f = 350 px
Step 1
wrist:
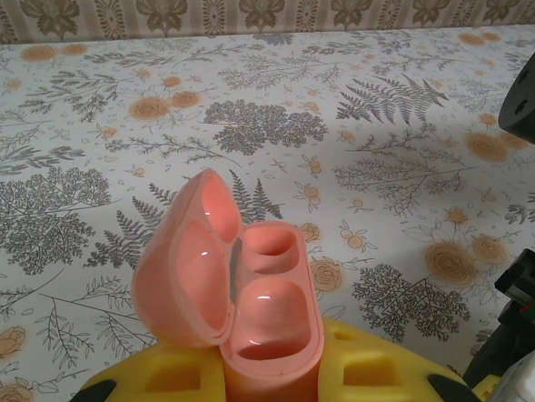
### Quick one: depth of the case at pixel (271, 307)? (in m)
0.080

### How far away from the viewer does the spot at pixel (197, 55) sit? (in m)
0.458

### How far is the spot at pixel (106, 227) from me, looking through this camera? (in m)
0.281

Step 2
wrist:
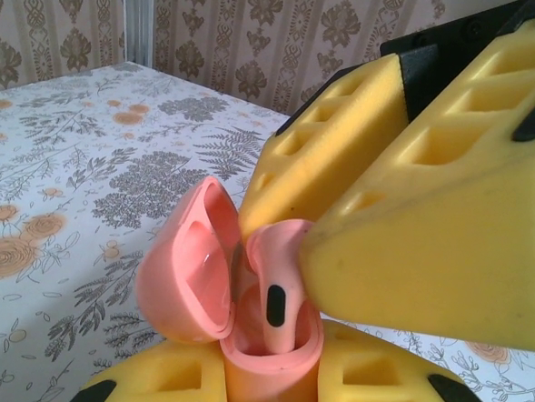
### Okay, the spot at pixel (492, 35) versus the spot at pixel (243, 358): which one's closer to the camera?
spot at pixel (243, 358)

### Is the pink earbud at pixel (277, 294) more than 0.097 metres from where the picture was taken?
No

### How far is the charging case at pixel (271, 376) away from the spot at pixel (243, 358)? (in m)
0.006

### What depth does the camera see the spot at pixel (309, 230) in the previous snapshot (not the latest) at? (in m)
0.295

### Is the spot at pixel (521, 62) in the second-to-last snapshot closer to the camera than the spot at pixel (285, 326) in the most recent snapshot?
No

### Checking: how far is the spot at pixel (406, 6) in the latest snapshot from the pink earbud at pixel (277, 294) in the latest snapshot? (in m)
0.614

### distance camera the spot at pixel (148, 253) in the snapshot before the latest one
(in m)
0.065

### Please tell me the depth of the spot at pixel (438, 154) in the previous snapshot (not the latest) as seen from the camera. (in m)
0.371

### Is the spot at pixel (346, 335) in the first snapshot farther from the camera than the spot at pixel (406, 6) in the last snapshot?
No

